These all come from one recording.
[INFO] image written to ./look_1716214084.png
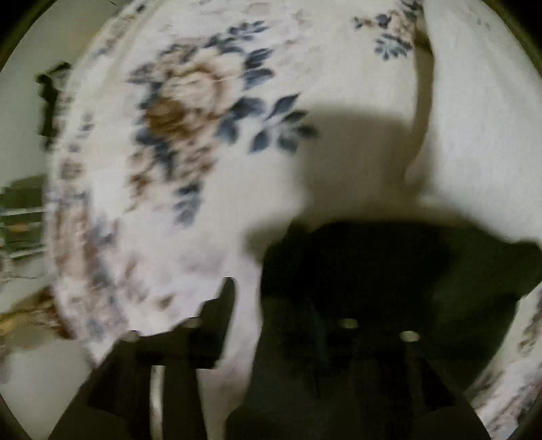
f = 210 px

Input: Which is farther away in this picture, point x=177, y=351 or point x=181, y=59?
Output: point x=181, y=59
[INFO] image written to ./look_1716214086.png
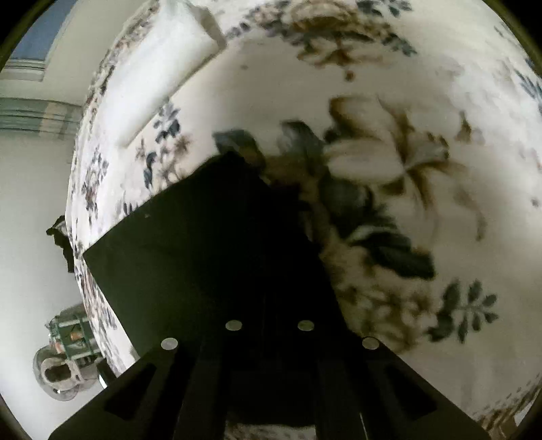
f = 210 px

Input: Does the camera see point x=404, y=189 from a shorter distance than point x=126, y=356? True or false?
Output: true
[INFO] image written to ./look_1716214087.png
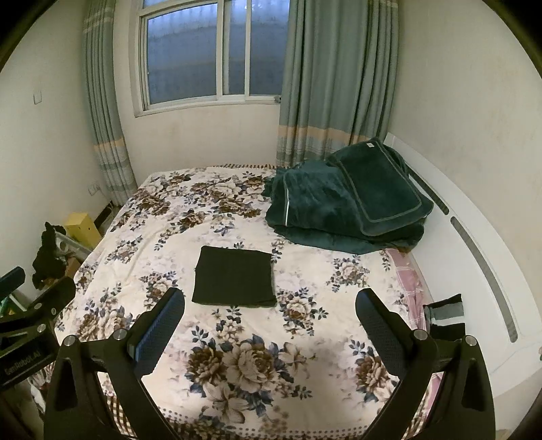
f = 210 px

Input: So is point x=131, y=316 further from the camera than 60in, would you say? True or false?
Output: false
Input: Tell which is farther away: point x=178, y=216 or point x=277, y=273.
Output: point x=178, y=216
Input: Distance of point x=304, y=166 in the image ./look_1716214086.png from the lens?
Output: 6.6in
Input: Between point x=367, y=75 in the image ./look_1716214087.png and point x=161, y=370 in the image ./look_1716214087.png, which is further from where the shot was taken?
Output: point x=367, y=75 in the image ./look_1716214087.png
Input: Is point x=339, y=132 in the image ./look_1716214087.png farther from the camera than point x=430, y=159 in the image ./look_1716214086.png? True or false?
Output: true
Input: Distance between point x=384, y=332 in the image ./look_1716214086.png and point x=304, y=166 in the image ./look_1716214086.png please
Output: 6.2in
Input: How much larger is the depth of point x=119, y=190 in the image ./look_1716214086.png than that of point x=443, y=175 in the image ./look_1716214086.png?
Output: 7.4in
